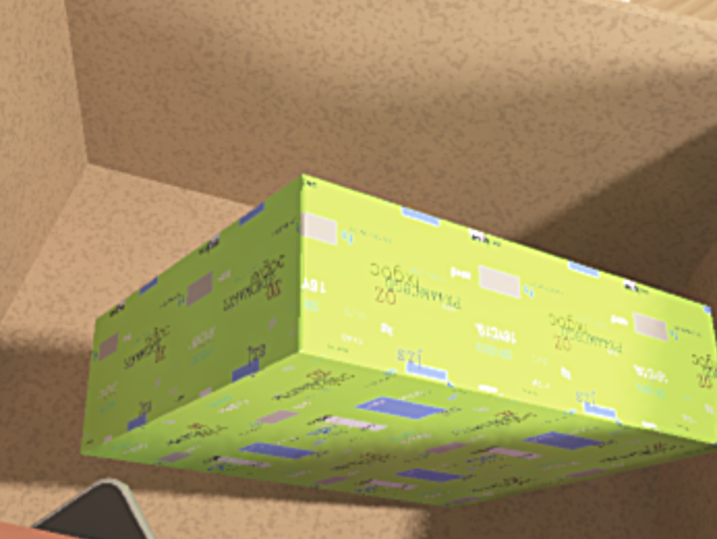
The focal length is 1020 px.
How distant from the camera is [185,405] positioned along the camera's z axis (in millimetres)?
357

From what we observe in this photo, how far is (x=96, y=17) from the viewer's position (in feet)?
1.834

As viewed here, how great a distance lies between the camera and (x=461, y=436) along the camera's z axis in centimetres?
39.8

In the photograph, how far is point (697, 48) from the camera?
1.594 ft

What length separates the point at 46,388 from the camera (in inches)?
22.47

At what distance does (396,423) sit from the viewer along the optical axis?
14.99 inches

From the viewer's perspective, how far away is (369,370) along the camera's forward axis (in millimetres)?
320

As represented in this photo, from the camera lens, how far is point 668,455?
0.427 metres
